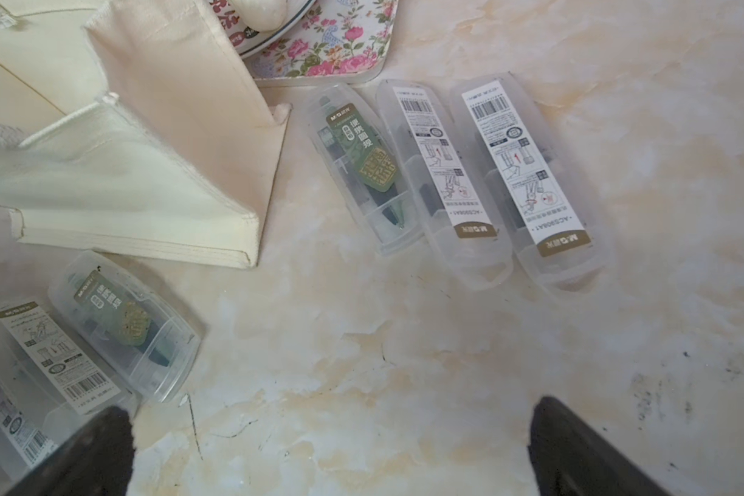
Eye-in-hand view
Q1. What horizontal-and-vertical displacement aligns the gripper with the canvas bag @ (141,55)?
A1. Left 0.103 meters; up 0.053 meters.

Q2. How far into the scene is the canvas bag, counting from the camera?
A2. ~0.218 meters.

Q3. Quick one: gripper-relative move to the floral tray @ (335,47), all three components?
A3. Right 0.001 meters; up 0.038 meters; forward 0.295 meters.

